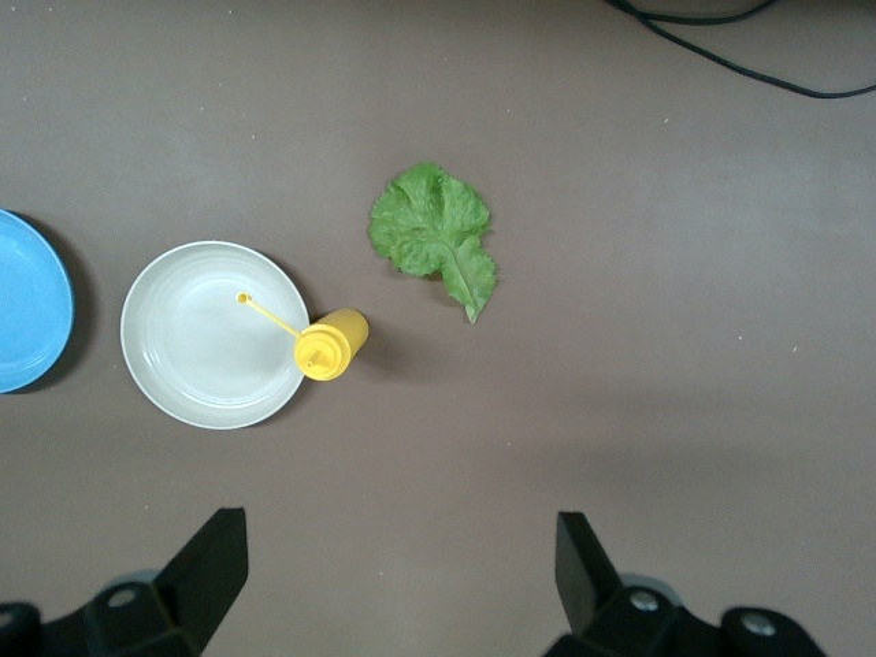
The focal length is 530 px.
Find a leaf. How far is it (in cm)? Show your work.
Location: (430, 218)
Edges: (385, 191), (494, 271)
Apparent size = sqrt((494 - 385)**2 + (271 - 191)**2) = 135 px
Real size ~ 14.2 cm
Depth = focal length * real size / apparent size = 530 * 14.2 / 135 = 55.7 cm
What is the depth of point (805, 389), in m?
0.596
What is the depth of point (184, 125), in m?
0.545
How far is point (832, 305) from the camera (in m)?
0.584
